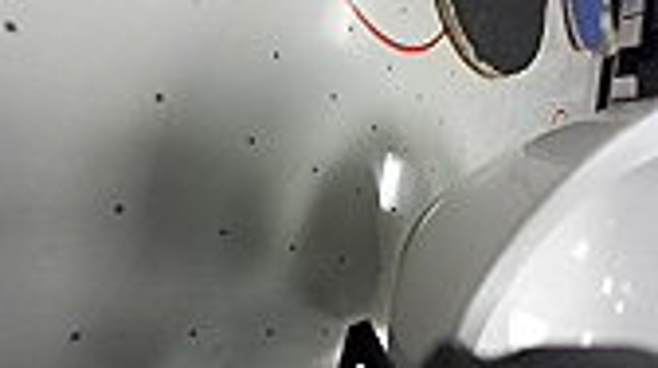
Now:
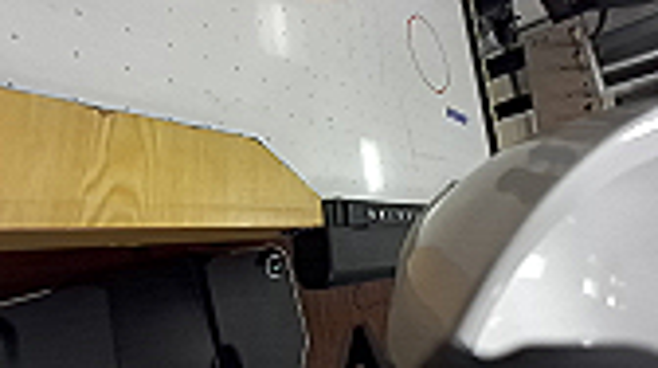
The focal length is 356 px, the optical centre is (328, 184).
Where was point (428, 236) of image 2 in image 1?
moved
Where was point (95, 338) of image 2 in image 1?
out of view
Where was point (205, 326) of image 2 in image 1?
out of view
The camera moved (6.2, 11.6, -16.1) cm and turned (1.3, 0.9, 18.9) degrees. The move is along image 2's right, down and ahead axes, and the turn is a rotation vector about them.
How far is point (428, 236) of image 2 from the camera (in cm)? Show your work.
Same point in image 1: it moved, so can't triangulate
Depth by eye ≈ 12.6 cm
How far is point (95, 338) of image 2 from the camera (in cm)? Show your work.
Same point in image 1: out of view, so can't triangulate
Depth by eye ≈ 58.2 cm
